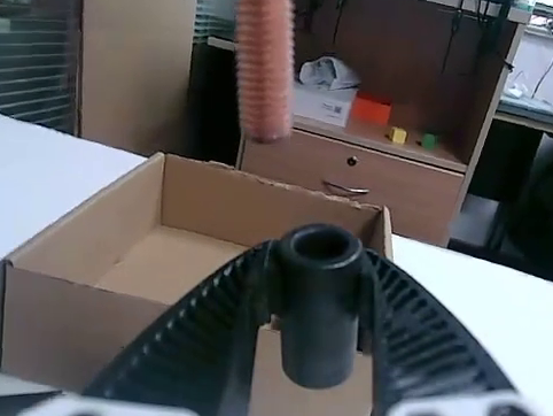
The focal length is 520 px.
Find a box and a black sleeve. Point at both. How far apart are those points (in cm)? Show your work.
Box: pixel (201, 210), depth ≈ 32.6 cm
Black sleeve: pixel (317, 326), depth ≈ 11.8 cm
Offset across the image ≈ 7.6 cm
Depth offset = 32.6 − 11.8 = 20.8 cm
Straight-line distance = √(offset across the image² + depth offset²) = √(7.6² + 20.8²) = 22.1 cm
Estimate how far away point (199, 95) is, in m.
1.388
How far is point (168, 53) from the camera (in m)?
1.158
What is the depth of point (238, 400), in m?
0.090
